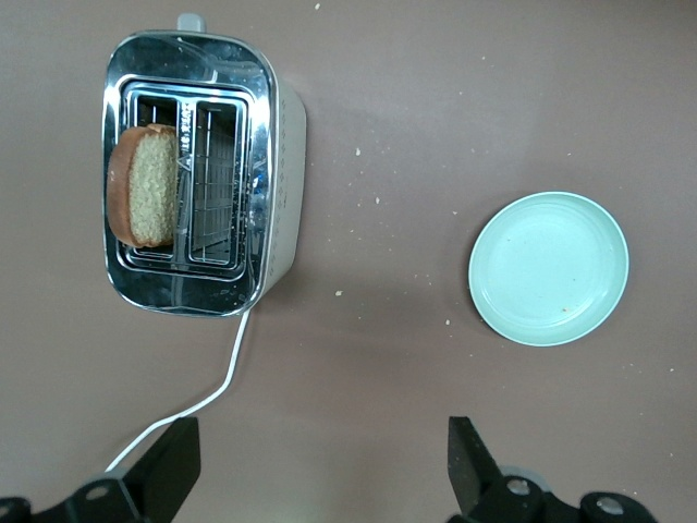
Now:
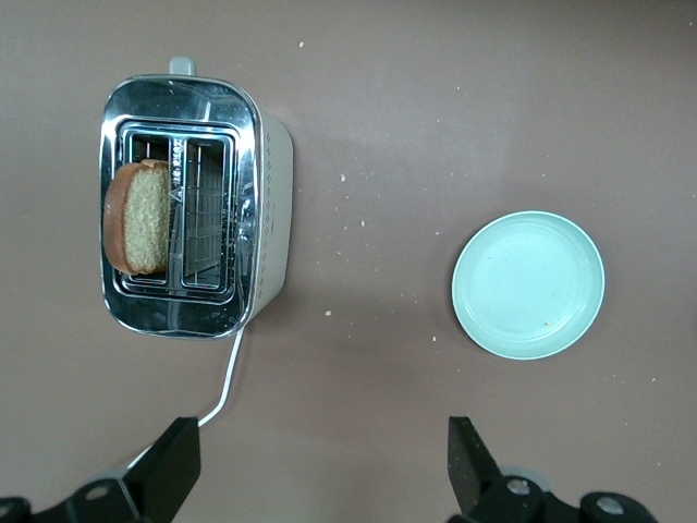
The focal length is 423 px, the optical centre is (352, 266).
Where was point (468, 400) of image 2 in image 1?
[479, 386]
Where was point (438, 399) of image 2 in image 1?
[449, 384]
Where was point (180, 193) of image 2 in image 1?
[188, 161]
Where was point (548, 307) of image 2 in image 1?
[567, 293]
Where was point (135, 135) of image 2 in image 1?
[141, 97]
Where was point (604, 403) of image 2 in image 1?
[620, 393]
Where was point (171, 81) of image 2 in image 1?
[179, 37]
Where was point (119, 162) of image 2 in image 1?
[123, 126]
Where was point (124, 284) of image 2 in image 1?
[128, 258]
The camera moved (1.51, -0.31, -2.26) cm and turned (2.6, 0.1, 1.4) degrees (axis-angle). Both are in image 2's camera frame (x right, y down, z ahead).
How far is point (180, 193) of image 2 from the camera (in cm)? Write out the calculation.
Same point in image 1: (188, 161)
Lens distortion: small
With the camera's turn undone = (188, 161) rotated by (-2.6, -0.1, -1.4) degrees = (187, 185)
Disparity in y = 185 - 193 = -8 px, too small to triangulate
Depth by eye: about 38.9 cm
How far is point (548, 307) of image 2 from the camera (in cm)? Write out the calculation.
Same point in image 1: (567, 293)
Lens distortion: small
With the camera's turn undone = (567, 293) rotated by (-2.6, -0.1, -1.4) degrees = (568, 307)
Disparity in x = 568 - 548 = 20 px
Pixels from centre = 568 - 352 = 216 px
Depth = (focal length * move right - pixels from centre * move ahead) / disparity = (423 * 1.51 - 216 * (-2.26)) / 20 = (638.73 - (-488.16)) / 20 = 1126.89 / 20 = 56.3 cm
